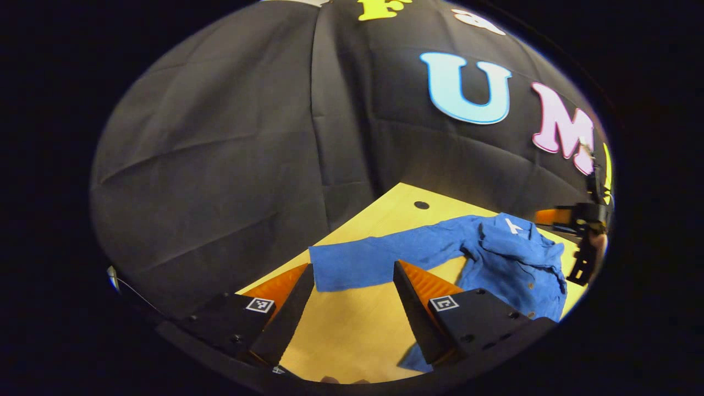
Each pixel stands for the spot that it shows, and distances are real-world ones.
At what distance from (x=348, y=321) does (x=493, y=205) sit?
645 mm

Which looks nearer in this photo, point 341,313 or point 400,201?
point 341,313

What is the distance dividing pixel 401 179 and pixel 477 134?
38.7 centimetres

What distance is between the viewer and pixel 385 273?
318 millimetres

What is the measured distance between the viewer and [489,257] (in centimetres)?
30.0

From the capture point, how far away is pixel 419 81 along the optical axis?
0.431 metres

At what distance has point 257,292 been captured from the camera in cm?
8.6

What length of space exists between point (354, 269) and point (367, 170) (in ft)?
1.877

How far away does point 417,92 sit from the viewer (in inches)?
18.16

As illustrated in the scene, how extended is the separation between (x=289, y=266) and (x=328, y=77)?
0.764 m

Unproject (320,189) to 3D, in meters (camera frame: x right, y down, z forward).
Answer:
(-0.140, -0.065, 0.801)

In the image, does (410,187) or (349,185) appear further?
(349,185)

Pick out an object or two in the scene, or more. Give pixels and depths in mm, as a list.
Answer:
- bare wooden table (352,330): 205 mm

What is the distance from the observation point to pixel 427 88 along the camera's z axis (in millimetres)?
434

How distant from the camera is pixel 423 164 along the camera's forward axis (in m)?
0.621

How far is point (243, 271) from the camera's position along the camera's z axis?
624 mm

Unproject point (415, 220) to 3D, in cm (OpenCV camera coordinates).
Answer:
(19.3, 6.4, 50.0)

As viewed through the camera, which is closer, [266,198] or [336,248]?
[336,248]
